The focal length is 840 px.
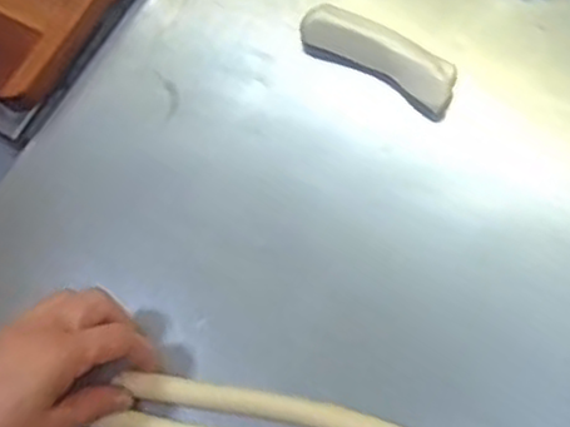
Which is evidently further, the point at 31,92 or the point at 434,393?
the point at 31,92

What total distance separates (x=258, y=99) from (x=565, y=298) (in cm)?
25.1

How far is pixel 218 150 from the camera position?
0.59m

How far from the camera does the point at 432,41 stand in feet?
1.94

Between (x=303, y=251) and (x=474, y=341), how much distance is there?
0.418ft

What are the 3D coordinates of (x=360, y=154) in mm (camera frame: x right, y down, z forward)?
(52, -41, 578)

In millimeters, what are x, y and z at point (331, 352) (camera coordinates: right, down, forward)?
(31, 90, 557)

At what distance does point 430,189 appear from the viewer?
568 mm

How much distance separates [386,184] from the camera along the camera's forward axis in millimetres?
571

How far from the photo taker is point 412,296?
0.56 meters

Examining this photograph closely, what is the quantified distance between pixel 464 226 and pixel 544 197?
59mm

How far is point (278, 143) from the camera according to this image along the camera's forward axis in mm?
587

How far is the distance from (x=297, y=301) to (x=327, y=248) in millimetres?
40

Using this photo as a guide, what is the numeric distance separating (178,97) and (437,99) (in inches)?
7.21

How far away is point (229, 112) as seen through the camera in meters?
0.59

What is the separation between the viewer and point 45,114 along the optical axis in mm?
618

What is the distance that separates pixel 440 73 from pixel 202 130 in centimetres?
17.1

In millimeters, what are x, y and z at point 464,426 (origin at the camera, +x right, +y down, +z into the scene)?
(114, 135, 535)

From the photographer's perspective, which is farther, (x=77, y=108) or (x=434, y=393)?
(x=77, y=108)

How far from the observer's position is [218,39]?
24.06 inches
